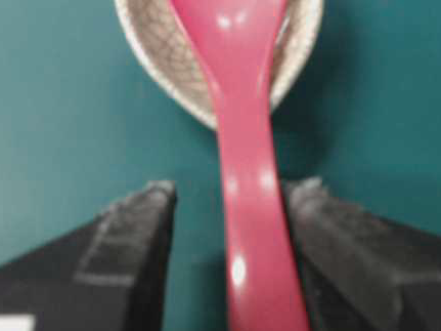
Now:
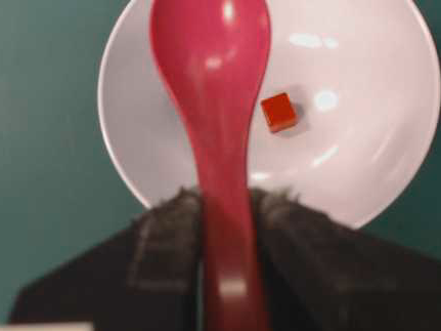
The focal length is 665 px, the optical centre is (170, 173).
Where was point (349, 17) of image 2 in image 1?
out of view
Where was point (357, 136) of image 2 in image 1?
out of view
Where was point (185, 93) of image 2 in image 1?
moved
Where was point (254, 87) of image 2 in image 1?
moved
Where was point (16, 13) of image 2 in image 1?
out of view
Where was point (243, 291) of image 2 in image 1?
moved
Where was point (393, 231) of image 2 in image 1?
out of view
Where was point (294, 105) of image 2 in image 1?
out of view
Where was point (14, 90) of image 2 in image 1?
out of view
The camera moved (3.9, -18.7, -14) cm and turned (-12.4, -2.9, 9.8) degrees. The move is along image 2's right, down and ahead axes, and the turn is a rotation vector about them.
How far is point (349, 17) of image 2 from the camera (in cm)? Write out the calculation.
In image 1: out of view, so can't triangulate
Depth by eye ~ 32.9 cm
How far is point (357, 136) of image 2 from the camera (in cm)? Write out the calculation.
In image 1: out of view, so can't triangulate
Depth by eye ~ 32.9 cm
